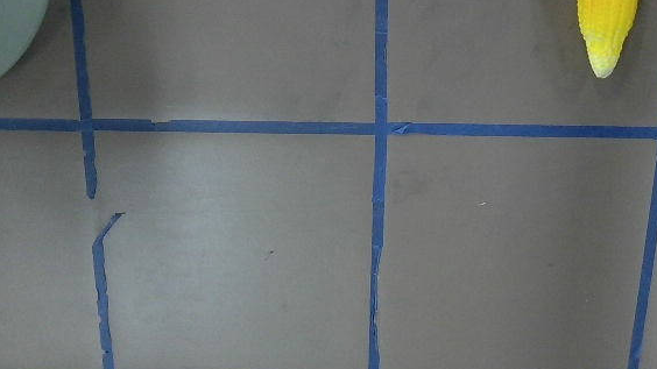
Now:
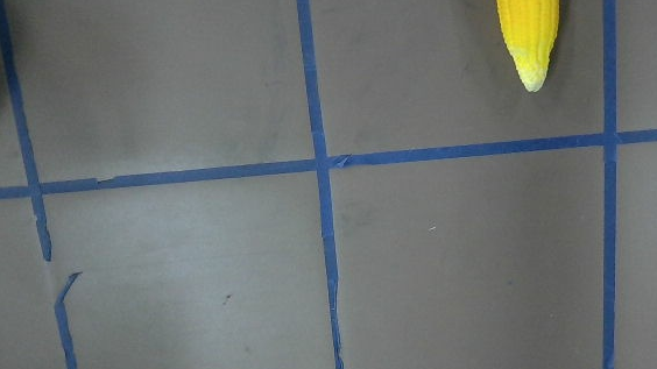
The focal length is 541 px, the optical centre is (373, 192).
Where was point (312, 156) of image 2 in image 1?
[373, 120]
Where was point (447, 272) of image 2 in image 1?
[491, 249]
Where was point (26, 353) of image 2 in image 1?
[57, 290]
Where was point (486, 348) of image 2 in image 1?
[518, 327]
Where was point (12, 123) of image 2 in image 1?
[72, 55]
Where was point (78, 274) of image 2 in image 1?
[121, 214]
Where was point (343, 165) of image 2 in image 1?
[402, 132]
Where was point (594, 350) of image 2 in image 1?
[623, 339]
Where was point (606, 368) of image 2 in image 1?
[632, 357]
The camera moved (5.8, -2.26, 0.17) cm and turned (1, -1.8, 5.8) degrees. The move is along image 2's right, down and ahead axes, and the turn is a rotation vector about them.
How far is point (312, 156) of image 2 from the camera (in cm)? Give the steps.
Same point in image 1: (373, 120)
Lens distortion: small
Without the rotation = (373, 120) rotated by (-1, 1.8, -5.8) degrees = (383, 129)
Parallax in x = 383 - 312 = 71 px
Pixels from centre = 383 - 373 = 10 px
Depth = (focal length * move right - pixels from centre * move ahead) / parallax = (541 * 5.8 - 10 * 0.17) / 71 = (3137.8 - 1.7) / 71 = 3136.1 / 71 = 44.2 cm
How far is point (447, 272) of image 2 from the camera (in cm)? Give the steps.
Same point in image 1: (491, 249)
Lens distortion: small
Without the rotation = (491, 249) rotated by (-1, 1.8, -5.8) degrees = (515, 246)
Parallax in x = 515 - 447 = 68 px
Pixels from centre = 515 - 373 = 142 px
Depth = (focal length * move right - pixels from centre * move ahead) / parallax = (541 * 5.8 - 142 * 0.17) / 68 = (3137.8 - 24.14) / 68 = 3113.66 / 68 = 45.8 cm
